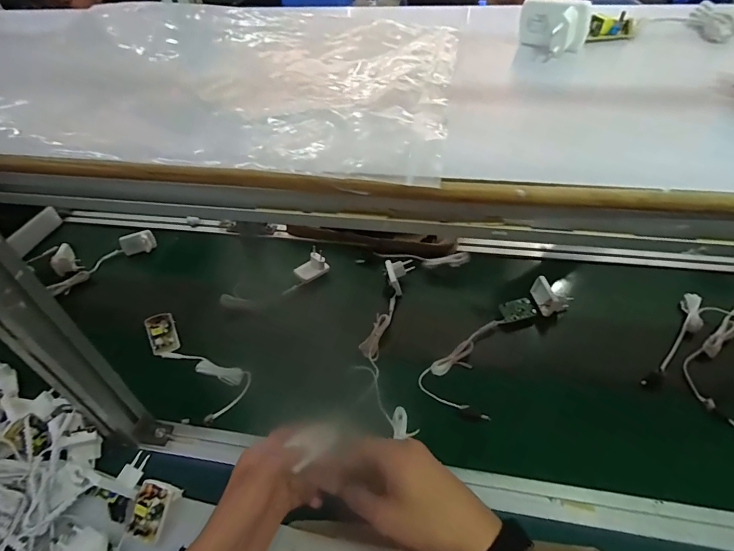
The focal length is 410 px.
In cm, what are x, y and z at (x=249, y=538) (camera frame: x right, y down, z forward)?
(-11.0, 24.6, 38.8)

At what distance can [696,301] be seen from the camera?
64.5 centimetres

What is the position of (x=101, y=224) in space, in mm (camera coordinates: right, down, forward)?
(-611, -118, 950)

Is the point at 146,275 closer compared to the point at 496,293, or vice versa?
the point at 496,293

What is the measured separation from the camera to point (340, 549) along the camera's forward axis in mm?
445

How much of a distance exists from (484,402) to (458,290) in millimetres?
209

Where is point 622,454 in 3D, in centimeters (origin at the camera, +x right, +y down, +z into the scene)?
(38.0, 26.6, 61.5)

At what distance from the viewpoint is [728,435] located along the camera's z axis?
523mm

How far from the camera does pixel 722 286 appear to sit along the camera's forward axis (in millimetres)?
917

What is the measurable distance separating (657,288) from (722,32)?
2.427ft

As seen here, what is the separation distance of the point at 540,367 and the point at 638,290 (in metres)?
0.446

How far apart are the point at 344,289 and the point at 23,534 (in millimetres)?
543

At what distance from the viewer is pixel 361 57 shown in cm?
39.6

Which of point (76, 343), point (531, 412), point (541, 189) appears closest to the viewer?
point (541, 189)

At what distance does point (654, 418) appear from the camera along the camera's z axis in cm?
59.7

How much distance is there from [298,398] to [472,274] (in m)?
0.407

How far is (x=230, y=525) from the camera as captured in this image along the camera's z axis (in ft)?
1.251

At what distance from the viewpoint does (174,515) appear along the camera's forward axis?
1.552ft

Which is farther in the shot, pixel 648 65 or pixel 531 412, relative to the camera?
pixel 531 412

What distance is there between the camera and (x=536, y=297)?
0.692 metres

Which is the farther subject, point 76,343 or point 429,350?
point 429,350

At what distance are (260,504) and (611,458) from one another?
52.5 centimetres

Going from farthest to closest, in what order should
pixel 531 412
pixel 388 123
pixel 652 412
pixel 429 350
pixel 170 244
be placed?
pixel 170 244, pixel 429 350, pixel 531 412, pixel 652 412, pixel 388 123
